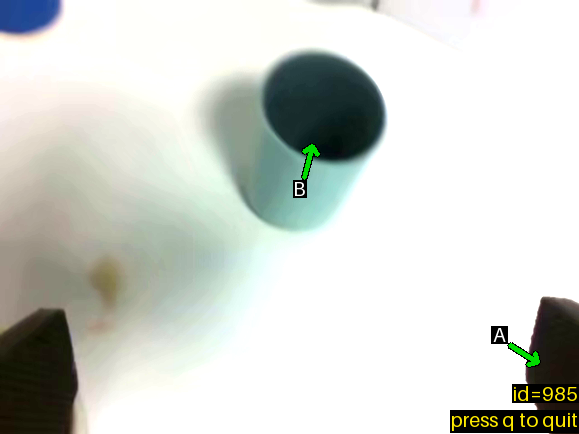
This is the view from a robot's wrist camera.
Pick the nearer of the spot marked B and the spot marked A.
spot marked A

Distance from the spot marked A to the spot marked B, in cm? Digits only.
24.1

